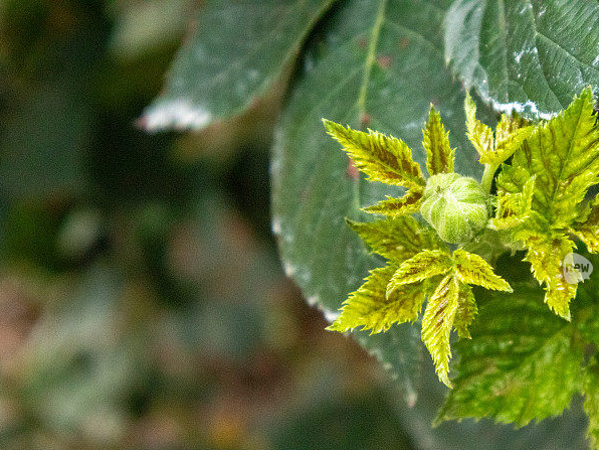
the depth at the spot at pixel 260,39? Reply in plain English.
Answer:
Estimated at 27.6 cm.
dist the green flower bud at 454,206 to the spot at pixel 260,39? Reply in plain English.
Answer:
Approximately 11.7 cm.
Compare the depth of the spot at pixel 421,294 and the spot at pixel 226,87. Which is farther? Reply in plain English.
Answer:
The spot at pixel 226,87 is farther.
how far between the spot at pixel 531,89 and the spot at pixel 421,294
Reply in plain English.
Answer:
Looks like 5.3 cm.
